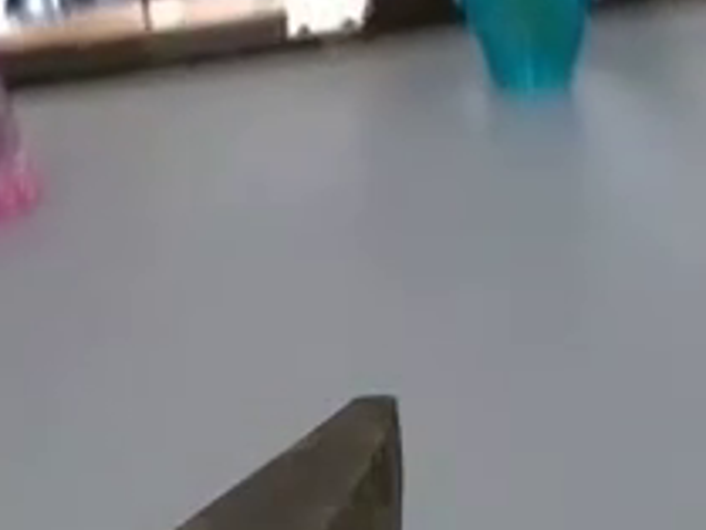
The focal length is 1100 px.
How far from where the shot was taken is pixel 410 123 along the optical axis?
596 mm

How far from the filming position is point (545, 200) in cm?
49.0

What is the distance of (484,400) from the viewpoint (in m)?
0.37

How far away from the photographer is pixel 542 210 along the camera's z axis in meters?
0.48

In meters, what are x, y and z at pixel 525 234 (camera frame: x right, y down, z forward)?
(0.075, -0.013, 0.465)

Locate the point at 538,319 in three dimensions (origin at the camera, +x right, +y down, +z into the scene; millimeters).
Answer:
(71, 20, 406)

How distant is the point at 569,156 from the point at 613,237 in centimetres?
8.9

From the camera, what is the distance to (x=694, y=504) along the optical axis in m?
0.30

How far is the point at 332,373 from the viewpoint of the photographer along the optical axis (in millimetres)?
400

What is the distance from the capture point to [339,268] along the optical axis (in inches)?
18.37

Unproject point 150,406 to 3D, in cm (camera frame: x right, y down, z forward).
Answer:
(-7.1, 5.1, 40.2)

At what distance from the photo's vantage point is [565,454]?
33.6 cm

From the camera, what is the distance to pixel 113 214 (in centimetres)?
55.7

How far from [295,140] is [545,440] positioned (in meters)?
0.30

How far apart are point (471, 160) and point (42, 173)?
0.802 feet
